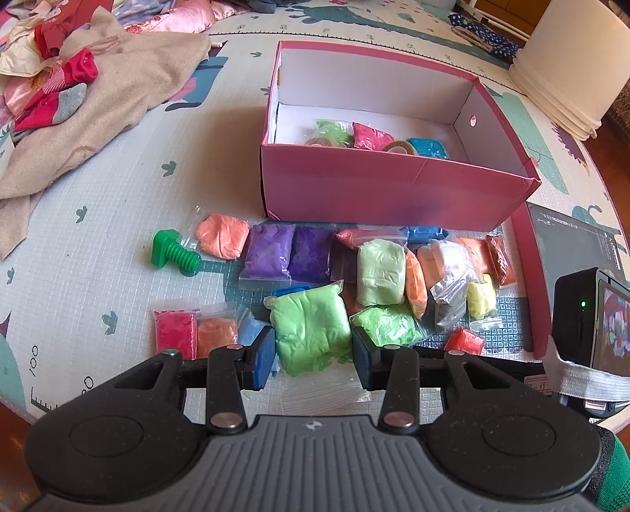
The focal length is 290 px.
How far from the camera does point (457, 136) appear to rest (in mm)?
394

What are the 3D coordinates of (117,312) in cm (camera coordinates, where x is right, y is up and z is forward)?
(-20.1, -5.1, 25.2)

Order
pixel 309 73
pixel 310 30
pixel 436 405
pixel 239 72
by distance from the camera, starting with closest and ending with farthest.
1. pixel 436 405
2. pixel 309 73
3. pixel 239 72
4. pixel 310 30

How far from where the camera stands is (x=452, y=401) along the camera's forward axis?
7.1cm

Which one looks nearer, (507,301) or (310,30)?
(507,301)

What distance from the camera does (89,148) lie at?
0.312 meters

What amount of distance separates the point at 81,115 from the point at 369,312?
1.452ft

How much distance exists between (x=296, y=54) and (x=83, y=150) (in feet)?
1.065

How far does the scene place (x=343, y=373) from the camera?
241 millimetres

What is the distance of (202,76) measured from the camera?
416 mm

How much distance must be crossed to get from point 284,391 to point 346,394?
54 mm

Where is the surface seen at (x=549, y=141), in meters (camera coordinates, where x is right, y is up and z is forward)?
(0.530, 0.270, 0.458)

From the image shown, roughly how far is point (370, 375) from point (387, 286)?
15.5 cm

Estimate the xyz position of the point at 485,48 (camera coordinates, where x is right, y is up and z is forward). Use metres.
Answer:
(0.546, 0.675, 0.623)

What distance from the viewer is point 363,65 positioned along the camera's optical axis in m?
0.320

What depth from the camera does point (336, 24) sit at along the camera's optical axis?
0.554 meters

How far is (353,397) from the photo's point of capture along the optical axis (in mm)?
233

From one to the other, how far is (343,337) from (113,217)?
30.9 centimetres

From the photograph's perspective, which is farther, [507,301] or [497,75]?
[497,75]

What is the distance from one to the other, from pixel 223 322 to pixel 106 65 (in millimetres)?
438

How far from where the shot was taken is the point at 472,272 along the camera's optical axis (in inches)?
10.26

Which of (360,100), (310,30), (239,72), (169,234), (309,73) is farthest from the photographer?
(310,30)

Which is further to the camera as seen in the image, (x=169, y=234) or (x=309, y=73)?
(x=309, y=73)
